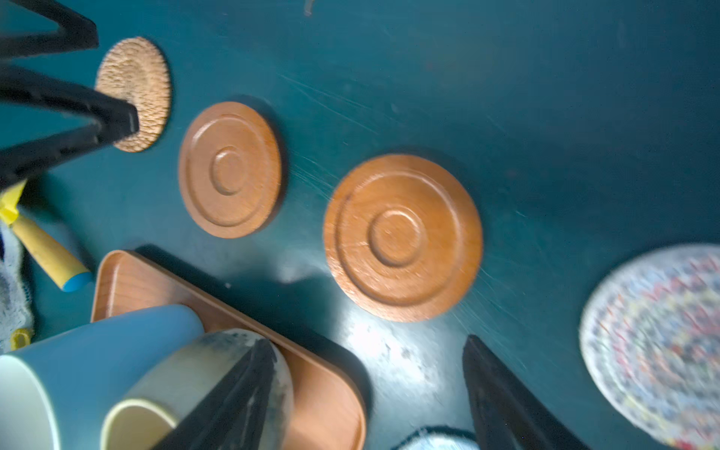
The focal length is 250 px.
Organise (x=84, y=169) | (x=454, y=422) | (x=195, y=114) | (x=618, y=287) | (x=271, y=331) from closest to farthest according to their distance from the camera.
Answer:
(x=618, y=287)
(x=454, y=422)
(x=271, y=331)
(x=195, y=114)
(x=84, y=169)

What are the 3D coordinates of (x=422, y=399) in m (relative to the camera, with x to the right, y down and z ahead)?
(0.044, 0.130, 0.184)

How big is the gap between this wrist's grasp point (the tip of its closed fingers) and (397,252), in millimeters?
91

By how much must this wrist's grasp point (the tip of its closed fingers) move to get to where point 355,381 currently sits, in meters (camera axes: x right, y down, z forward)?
(-0.004, 0.078, 0.104)

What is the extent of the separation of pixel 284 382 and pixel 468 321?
132mm

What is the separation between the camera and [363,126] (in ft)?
0.617

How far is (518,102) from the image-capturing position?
0.520 feet

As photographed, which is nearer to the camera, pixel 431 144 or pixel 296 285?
pixel 431 144

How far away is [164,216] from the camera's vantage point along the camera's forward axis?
253 millimetres

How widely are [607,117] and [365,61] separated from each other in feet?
0.506

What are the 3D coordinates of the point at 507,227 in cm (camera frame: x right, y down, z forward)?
(9.3, 1.2, 16.2)

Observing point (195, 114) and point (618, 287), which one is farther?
point (195, 114)

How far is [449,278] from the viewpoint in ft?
0.546

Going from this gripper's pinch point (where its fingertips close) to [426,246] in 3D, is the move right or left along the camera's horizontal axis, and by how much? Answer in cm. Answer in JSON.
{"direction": "right", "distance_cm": 4.5}

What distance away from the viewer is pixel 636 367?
14.3 centimetres

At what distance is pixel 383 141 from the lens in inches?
7.25

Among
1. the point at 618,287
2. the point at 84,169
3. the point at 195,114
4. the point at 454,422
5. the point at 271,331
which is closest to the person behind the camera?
the point at 618,287

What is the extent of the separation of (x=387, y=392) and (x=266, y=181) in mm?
179

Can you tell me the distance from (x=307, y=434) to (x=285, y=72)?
0.280 metres

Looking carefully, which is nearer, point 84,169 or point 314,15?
point 314,15

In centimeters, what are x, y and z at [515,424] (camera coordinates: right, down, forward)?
(3.9, 5.1, 6.4)

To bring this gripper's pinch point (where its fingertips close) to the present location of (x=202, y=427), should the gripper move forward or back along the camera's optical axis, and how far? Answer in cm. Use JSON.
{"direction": "back", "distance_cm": 3.6}

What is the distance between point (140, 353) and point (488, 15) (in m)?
0.319

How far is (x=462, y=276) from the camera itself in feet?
0.533

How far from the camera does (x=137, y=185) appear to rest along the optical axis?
263 millimetres

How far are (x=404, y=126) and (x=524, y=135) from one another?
0.076m

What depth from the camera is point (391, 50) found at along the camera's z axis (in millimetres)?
180
